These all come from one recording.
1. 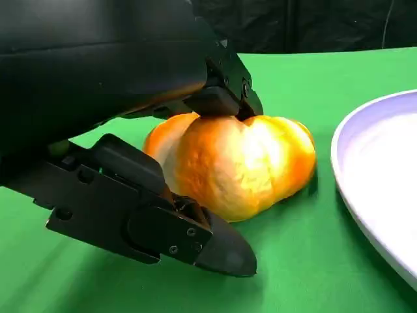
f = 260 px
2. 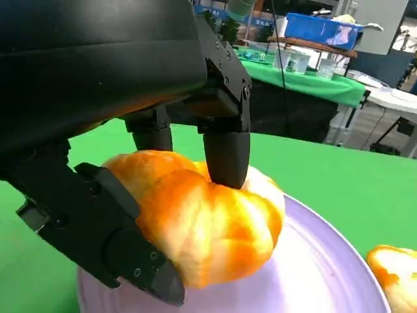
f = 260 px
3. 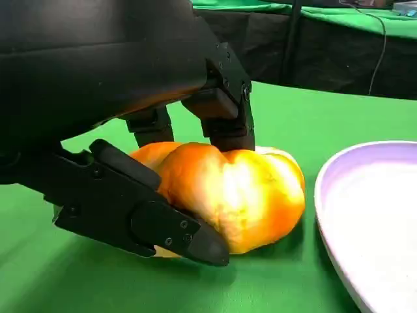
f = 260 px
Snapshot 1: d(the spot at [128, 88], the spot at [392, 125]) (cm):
18.6
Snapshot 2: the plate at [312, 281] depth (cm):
19.0
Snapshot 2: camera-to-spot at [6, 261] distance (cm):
16.6
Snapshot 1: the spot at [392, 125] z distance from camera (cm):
17.9
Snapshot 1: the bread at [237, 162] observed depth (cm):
12.0
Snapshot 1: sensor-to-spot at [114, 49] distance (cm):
6.6
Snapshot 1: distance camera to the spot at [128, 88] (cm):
6.9
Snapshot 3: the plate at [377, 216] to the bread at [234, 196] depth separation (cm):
4.0
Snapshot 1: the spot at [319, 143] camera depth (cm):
19.2
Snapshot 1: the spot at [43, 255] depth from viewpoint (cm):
14.2
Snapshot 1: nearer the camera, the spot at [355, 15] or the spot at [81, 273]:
spot at [81, 273]
